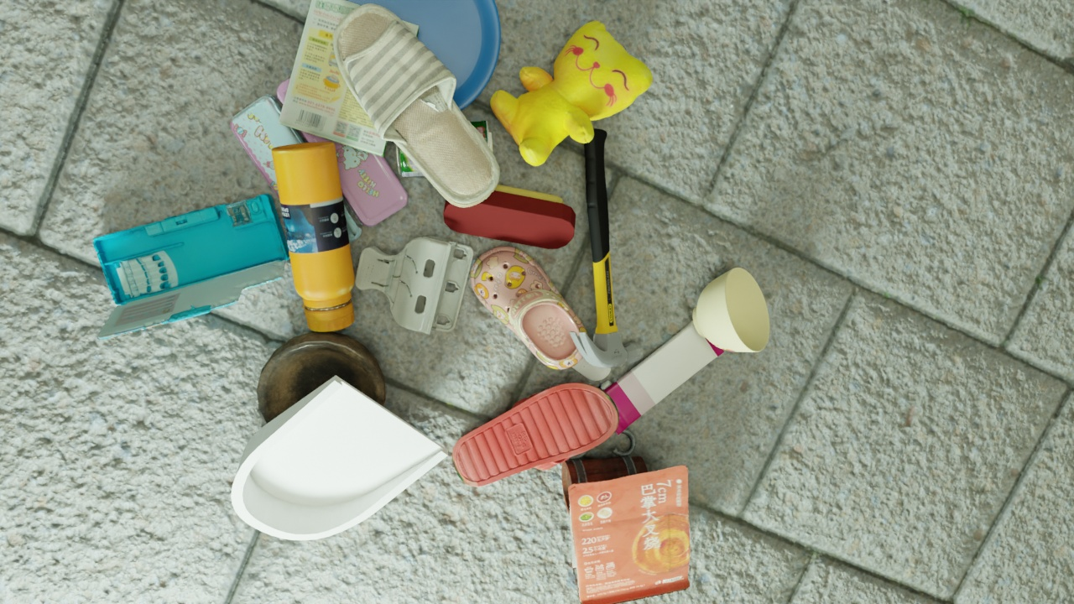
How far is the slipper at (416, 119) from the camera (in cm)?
93.2
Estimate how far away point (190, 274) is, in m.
0.939
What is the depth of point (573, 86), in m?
0.947
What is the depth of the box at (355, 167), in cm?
99.8
